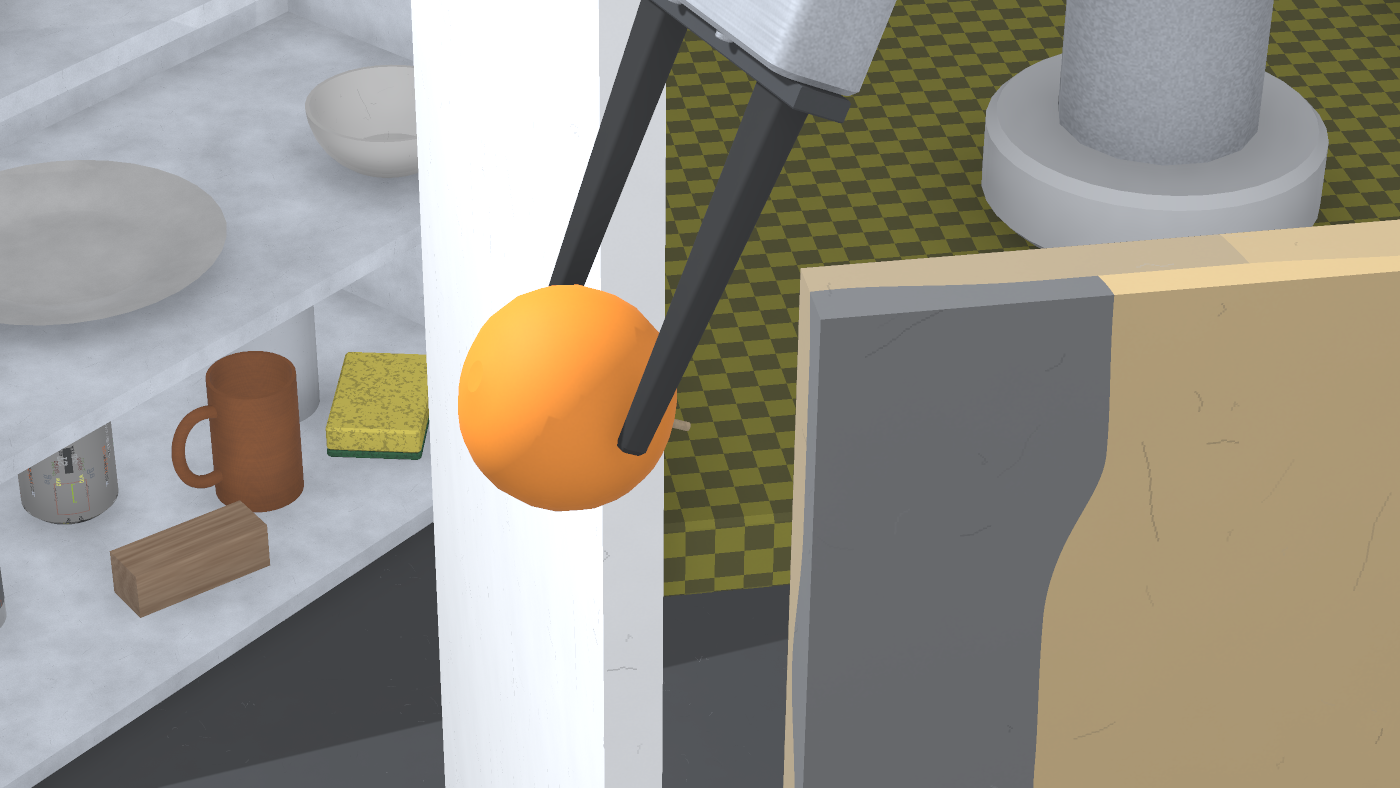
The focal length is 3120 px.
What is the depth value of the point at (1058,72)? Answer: About 122.4 cm.
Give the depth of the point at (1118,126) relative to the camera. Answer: About 115.9 cm.
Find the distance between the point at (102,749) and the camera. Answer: About 212.0 cm.
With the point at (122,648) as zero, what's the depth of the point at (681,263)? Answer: About -102.3 cm.
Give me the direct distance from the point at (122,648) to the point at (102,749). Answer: About 9.4 cm.
